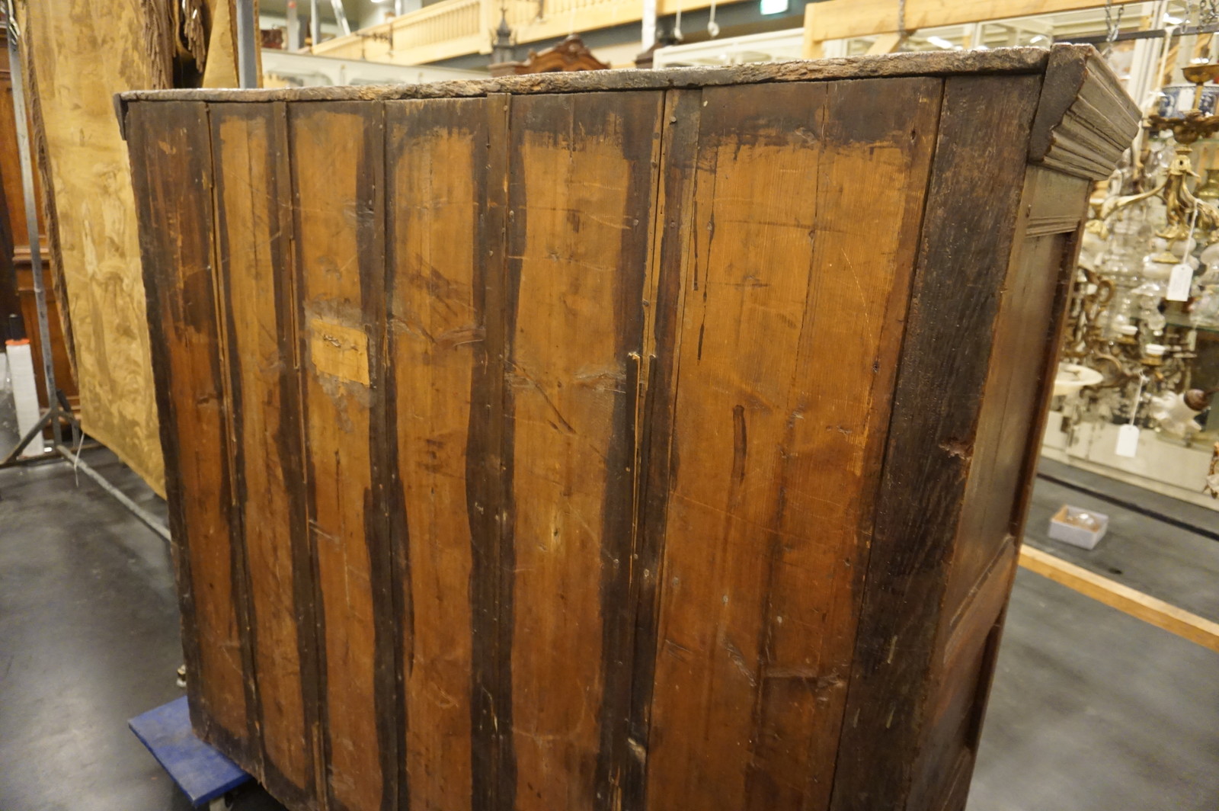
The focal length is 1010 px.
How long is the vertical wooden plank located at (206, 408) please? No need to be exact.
1.6m.

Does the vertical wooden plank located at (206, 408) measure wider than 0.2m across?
Nope.

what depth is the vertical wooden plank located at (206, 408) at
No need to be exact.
2.4m.

